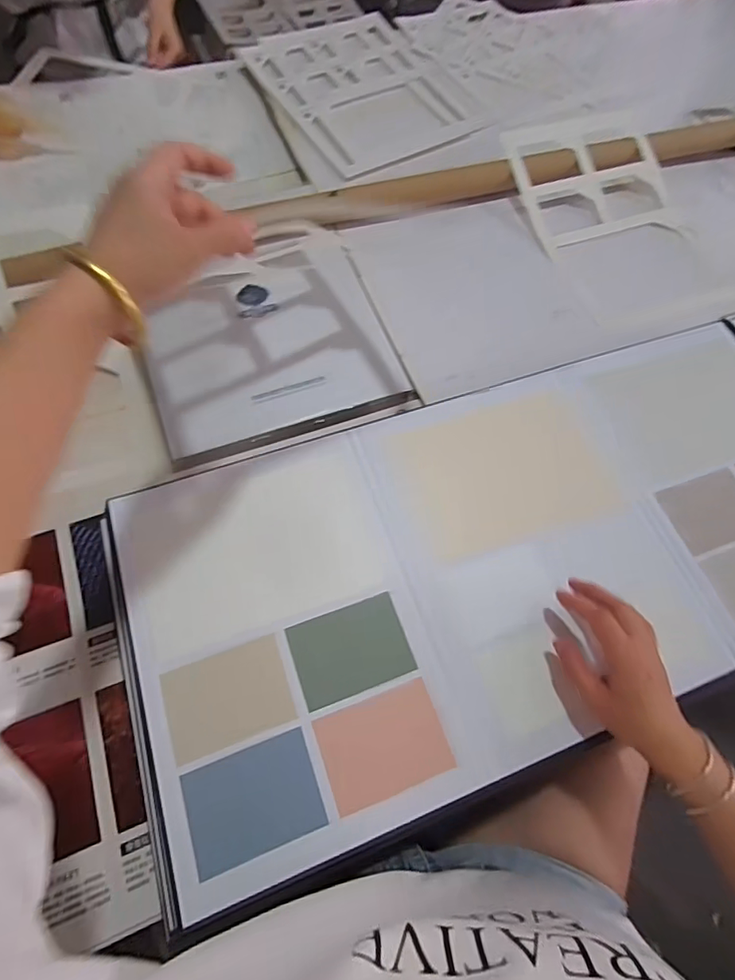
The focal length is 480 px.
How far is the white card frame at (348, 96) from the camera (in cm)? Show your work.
Opposite edges: (239, 52), (486, 125)
Actual span ≈ 46.1 cm
Span in the image = √((486 - 239)² + (125 - 52)²) = 258 px
Depth = focal length · actual span / span in the image = 480 · 46.1 / 258 = 85.8 cm
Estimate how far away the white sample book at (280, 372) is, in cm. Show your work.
Opposite edges: (151, 390), (378, 321)
Actual span ≈ 31.4 cm
Span in the image = √((378 - 151)² + (390 - 321)²) = 237 px
Depth = focal length · actual span / span in the image = 480 · 31.4 / 237 = 63.6 cm
